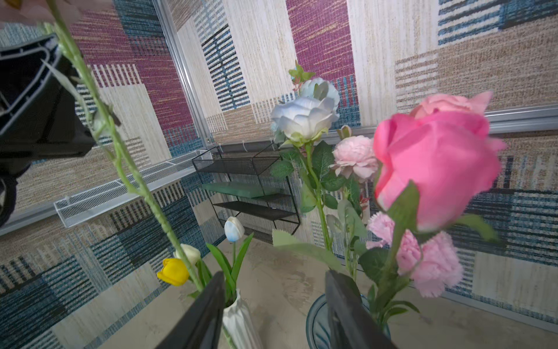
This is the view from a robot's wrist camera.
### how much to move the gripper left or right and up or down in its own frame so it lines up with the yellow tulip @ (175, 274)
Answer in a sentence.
The sideways and vertical offset from the gripper's axis to the yellow tulip @ (175, 274) is 15.2 centimeters left and 16.9 centimeters down.

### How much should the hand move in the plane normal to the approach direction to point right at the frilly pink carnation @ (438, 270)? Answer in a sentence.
Move the gripper 12.8 centimeters right and 4.6 centimeters down.

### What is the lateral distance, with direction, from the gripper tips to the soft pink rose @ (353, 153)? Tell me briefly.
Close to 10.1 centimeters right.

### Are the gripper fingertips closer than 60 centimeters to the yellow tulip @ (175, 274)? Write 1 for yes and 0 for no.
1

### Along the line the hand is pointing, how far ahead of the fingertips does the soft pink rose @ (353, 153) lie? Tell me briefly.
About 18.1 centimeters, forward only.

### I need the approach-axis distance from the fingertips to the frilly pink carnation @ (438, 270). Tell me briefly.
4.5 centimeters or so.

